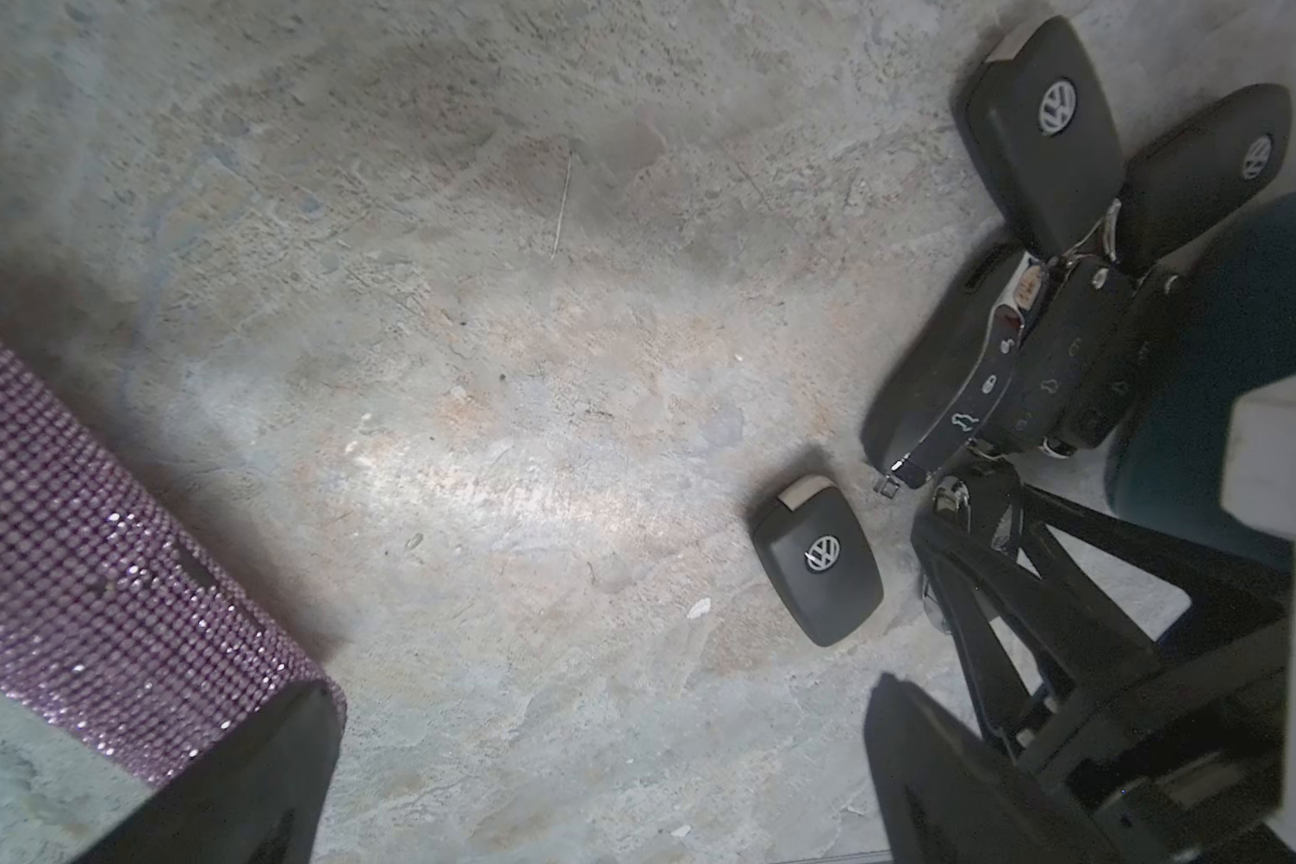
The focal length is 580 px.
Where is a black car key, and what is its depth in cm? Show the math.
Location: (1031, 114)
Edges: (979, 171), (1108, 107)
Span in pixels = √((1108 − 979)² + (171 − 107)²) = 144 px
Real span ≈ 3.8 cm
Depth = focal length × real span ÷ span in pixels = 580 × 3.8 ÷ 144 = 15.3 cm
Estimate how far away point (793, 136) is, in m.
0.15
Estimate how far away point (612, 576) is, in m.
0.18
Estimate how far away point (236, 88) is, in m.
0.11
